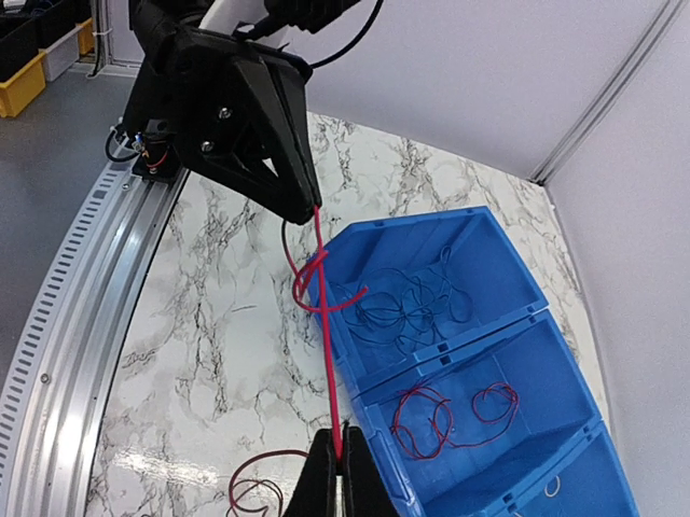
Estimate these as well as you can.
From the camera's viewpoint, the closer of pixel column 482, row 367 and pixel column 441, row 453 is pixel column 441, row 453.
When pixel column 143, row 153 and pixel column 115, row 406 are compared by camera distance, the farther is pixel column 143, row 153.
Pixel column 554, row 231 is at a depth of 68 centimetres.
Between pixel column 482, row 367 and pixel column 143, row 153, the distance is 55 centimetres.
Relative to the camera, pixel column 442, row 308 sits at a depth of 48 centimetres.
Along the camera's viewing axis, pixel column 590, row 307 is 59 centimetres out.
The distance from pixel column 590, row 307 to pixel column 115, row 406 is 76 centimetres.
